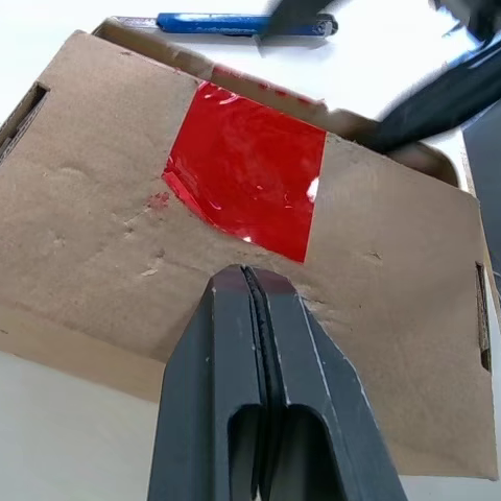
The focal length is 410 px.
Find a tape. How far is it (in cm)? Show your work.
Location: (246, 173)
Endpoints: (176, 140), (314, 198)
Span in the image = sqrt((314 - 176)^2 + (198 - 140)^2) = 150 px
Physical span ≈ 4.4 cm
Distance from the camera = focal length * physical span / span in the image = 410 * 4.4 / 150 = 12.0 cm
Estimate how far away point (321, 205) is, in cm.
12.1
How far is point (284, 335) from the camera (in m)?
0.069
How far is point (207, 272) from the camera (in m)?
0.104
